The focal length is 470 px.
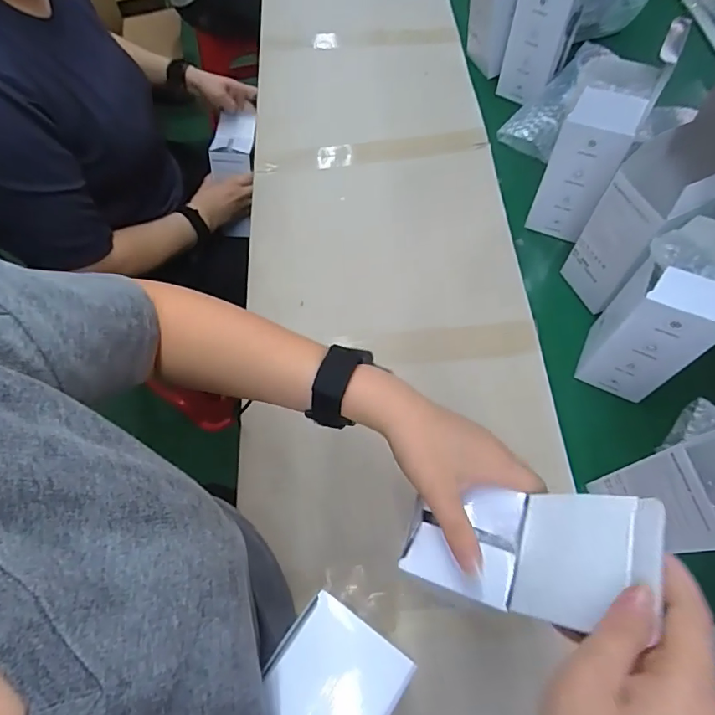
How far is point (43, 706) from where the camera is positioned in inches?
5.83

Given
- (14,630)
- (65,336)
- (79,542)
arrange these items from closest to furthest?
(14,630) < (79,542) < (65,336)

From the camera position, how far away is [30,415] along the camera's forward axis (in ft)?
0.598

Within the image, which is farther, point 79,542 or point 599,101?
point 599,101

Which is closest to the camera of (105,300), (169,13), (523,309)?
(105,300)

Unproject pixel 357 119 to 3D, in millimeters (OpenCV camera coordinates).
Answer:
(1, -453, 898)

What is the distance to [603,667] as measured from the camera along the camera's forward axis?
19.5 cm

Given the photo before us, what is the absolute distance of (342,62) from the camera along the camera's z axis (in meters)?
0.829

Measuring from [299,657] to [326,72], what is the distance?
0.894m

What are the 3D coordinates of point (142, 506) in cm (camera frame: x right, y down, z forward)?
(-8.8, 6.1, 19.4)

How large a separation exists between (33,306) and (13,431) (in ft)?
0.238

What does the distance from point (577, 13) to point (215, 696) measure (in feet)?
2.703

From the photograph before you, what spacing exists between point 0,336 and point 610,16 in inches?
38.59

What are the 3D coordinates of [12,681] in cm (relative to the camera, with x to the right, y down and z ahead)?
(-10.6, 9.9, 14.5)

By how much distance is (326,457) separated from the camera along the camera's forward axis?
49.9cm

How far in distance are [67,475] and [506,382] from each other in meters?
0.476

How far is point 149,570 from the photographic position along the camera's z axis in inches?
7.41

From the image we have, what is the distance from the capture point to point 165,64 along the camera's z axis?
0.862m

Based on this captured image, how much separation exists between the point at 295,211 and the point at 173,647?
57.7 centimetres

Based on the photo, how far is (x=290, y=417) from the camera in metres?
0.505

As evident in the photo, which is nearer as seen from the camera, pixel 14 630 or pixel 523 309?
pixel 14 630

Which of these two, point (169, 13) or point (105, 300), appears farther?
point (169, 13)

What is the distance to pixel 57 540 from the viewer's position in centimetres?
17.1
